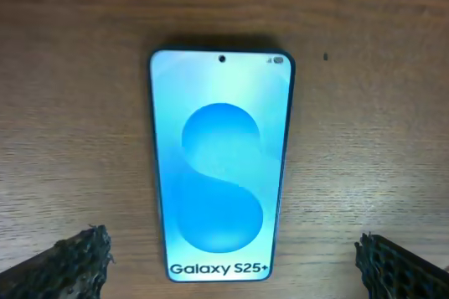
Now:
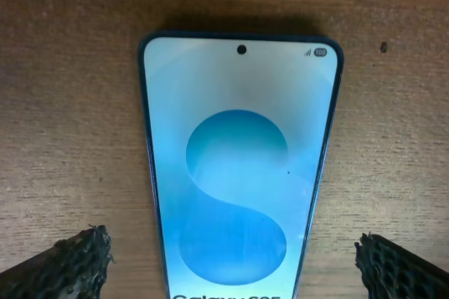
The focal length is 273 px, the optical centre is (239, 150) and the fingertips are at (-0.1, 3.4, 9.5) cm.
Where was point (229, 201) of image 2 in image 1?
[216, 177]
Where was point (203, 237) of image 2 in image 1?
[196, 210]
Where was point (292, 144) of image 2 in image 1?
[263, 130]
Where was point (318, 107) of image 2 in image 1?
[280, 101]
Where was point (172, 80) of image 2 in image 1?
[171, 81]
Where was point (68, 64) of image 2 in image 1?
[90, 71]
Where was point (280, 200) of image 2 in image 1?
[256, 176]
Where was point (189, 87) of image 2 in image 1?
[184, 86]
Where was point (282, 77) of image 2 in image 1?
[252, 78]
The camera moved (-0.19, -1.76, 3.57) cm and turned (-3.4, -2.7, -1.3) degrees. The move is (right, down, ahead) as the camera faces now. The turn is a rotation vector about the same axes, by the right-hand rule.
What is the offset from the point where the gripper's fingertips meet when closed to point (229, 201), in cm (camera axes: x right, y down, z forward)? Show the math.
Match in image 1: (216, 177)
Lens distortion: small
Corrected for the turn = (216, 177) rotated by (3.4, 2.7, 1.3) degrees = (229, 160)
Parallax in y = 160 − 201 = -41 px
Pixels from centre = 160 − 150 = 10 px
Depth = (focal length × move down − pixels from centre × move ahead) / parallax = (273 × (-1.76) − 10 × 3.57) / (-41) = (-480.48 − 35.7) / (-41) = -516.18 / (-41) = 12.6 cm
Right of the camera = (x − centre x) × depth / focal length = (229 − 239) × 12.6 / 273 = -0.5 cm
Down from the camera = (y − centre y) × depth / focal length = (201 − 150) × 12.6 / 273 = 2.4 cm
Offset = (right, down, depth) − fingertips = (-0.5, 2.4, 12.6) − (-0.1, 3.4, 9.5) = (-0.4, -1.0, 3.1) cm
Would closing now pinch that exact spot? no
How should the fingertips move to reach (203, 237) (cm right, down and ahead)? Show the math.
Match in image 1: (196, 210)
Lens distortion: small
Corrected for the turn = (196, 210) rotated by (3.4, 2.7, 1.3) degrees = (208, 192)
Parallax in y = 192 − 237 = -45 px
Pixels from centre = 192 − 150 = 42 px
Depth = (focal length × move down − pixels from centre × move ahead) / parallax = (273 × (-1.76) − 42 × 3.57) / (-45) = (-480.48 − 149.94) / (-45) = -630.42 / (-45) = 14.0 cm
Right of the camera = (x − centre x) × depth / focal length = (203 − 239) × 14.0 / 273 = -1.8 cm
Down from the camera = (y − centre y) × depth / focal length = (237 − 150) × 14.0 / 273 = 4.5 cm
Offset = (right, down, depth) − fingertips = (-1.8, 4.5, 14.0) − (-0.1, 3.4, 9.5) = (-1.7, 1.1, 4.5) cm
Would closing now pinch that exact spot? no
